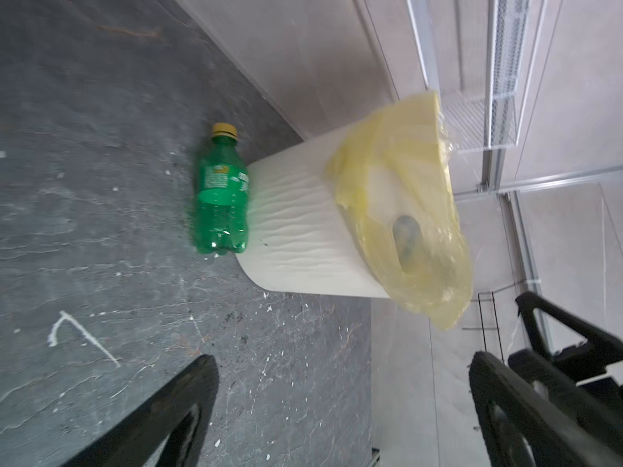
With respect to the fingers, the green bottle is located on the left.
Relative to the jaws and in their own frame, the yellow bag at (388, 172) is 4.7 centimetres right, 1.1 centimetres up and 19.5 centimetres forward.
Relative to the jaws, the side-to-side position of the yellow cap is 16.0 centimetres left.
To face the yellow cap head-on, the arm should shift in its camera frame up.
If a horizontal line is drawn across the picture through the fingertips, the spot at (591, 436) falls below it.
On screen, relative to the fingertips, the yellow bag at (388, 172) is higher.
